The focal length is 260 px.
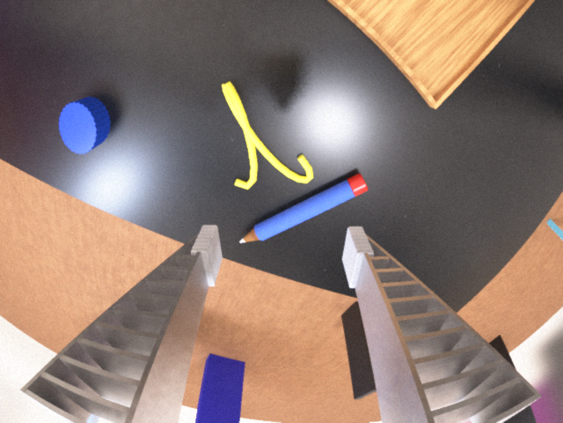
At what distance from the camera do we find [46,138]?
8.66 inches

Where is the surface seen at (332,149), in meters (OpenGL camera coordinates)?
(0.048, 0.058, -0.237)

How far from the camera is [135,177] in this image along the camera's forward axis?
0.830ft

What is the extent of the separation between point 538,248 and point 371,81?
217.1 centimetres

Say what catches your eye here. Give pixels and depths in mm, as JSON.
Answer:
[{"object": "marker", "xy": [308, 209], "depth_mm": 253}, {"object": "cap", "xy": [84, 124], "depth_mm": 192}]

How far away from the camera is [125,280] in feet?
4.559

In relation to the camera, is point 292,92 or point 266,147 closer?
point 292,92

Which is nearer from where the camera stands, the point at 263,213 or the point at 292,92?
the point at 292,92

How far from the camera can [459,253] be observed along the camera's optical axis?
1.025 ft

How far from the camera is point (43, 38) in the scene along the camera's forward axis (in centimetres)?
15.3

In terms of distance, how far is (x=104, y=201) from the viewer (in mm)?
270

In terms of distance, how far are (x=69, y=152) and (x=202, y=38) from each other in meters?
0.206

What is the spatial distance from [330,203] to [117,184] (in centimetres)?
23.7

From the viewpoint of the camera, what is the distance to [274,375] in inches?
82.70

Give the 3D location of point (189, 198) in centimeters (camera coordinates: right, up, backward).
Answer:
(-9.9, 1.4, -26.8)

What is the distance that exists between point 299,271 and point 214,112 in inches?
8.46

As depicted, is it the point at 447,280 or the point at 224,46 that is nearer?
the point at 224,46

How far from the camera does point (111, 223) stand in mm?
1146
